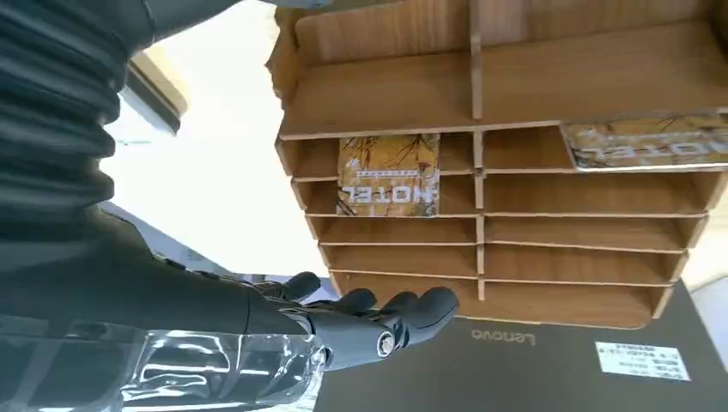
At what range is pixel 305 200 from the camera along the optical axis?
0.742 feet

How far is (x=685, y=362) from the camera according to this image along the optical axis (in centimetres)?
32.6

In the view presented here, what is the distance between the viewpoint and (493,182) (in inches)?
8.16

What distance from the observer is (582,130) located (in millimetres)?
153

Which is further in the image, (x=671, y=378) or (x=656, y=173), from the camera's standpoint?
(x=671, y=378)

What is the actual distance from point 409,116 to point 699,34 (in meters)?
0.130

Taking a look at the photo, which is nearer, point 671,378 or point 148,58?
point 148,58

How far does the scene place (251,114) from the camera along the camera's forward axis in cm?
27.9

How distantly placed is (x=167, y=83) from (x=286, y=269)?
0.482 meters

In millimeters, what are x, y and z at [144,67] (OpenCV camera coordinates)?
(-145, -93, 242)

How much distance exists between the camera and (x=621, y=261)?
215 mm

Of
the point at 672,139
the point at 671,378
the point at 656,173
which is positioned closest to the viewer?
the point at 672,139

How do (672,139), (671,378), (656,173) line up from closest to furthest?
(672,139) → (656,173) → (671,378)

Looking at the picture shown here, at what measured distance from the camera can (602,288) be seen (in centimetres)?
23.3

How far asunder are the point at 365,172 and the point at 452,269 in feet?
0.289

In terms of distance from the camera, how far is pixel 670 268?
201mm

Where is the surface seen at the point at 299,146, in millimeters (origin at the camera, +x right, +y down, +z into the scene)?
(-39, -37, 217)

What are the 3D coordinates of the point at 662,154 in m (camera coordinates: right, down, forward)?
(0.104, -0.019, 0.128)

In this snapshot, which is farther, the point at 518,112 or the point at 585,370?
the point at 585,370

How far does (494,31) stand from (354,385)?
0.340 m

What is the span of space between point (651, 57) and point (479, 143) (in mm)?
81

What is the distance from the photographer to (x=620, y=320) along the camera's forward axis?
0.226 meters

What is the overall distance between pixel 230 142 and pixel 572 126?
0.259m
